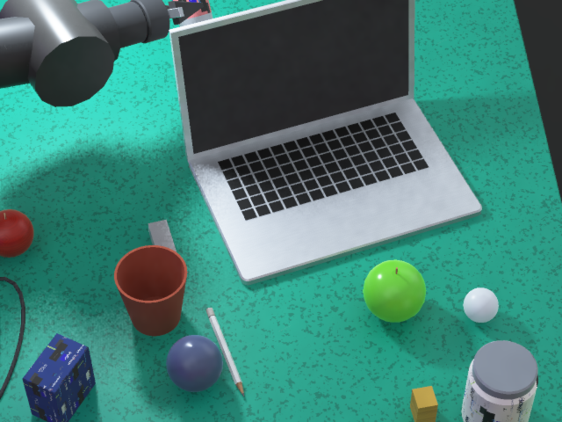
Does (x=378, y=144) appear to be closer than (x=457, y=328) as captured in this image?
No

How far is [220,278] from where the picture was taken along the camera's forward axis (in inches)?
66.46

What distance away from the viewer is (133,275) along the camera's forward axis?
5.335 feet

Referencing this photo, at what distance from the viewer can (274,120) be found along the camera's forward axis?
1816mm

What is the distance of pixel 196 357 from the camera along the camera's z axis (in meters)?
1.532

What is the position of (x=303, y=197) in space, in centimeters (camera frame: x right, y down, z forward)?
(3.0, -1.8, 175.9)

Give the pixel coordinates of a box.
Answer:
[59, 380]

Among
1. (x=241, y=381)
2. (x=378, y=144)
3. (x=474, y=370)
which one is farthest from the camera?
(x=378, y=144)

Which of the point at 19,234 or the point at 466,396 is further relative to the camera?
the point at 19,234

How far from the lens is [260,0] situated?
2.039 metres

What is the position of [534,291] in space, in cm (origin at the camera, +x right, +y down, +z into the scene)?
(31.9, 10.1, 167.3)

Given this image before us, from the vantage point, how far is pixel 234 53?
1724mm

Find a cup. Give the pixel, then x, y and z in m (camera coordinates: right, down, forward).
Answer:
[152,283], at (-0.160, 0.090, 1.650)

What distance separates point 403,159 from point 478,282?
21.7 cm

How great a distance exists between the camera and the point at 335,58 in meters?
1.788

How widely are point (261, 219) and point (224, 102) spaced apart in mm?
166

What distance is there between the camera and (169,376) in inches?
61.14

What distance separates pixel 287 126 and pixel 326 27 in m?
0.155

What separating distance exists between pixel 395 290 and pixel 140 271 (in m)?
0.313
